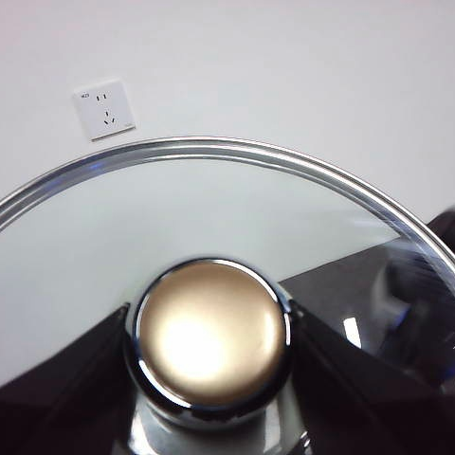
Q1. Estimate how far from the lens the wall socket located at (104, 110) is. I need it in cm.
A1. around 69.2 centimetres

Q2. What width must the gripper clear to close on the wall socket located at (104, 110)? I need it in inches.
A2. around 3.2 inches

